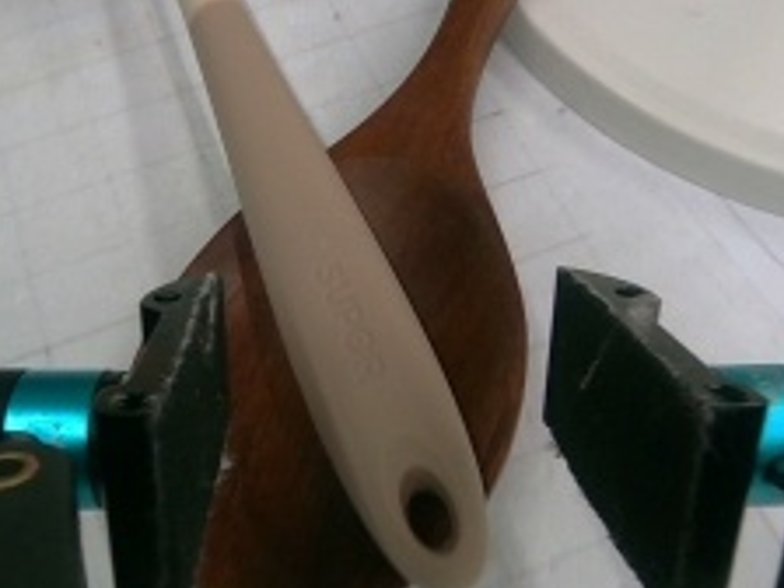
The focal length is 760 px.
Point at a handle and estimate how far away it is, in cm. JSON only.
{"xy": [376, 390], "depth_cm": 11.9}
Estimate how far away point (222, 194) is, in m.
0.18
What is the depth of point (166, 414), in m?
0.07
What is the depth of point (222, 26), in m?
0.17
